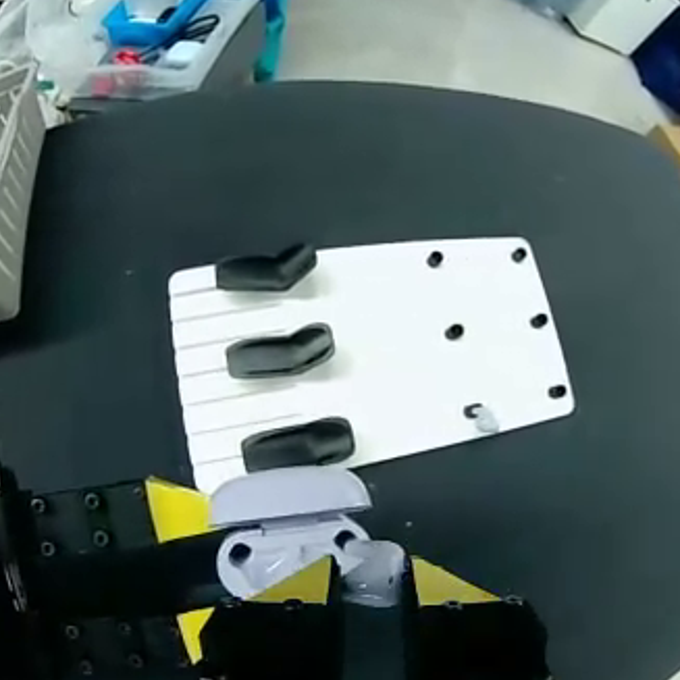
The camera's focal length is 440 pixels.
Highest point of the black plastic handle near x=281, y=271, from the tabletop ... 1.7 in
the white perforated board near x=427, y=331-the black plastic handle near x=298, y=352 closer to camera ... the black plastic handle
